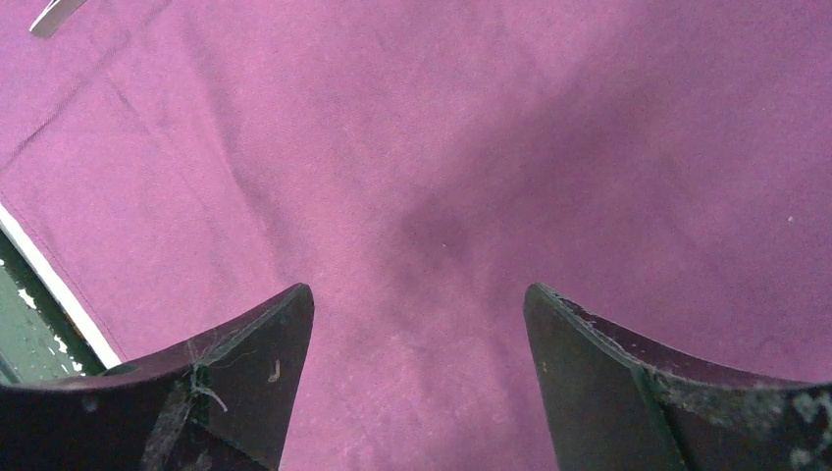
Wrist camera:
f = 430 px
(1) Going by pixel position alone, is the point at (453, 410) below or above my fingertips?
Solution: Below.
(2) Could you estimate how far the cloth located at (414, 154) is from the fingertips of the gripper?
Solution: 8.6 cm.
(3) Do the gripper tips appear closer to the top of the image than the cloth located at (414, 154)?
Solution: No.
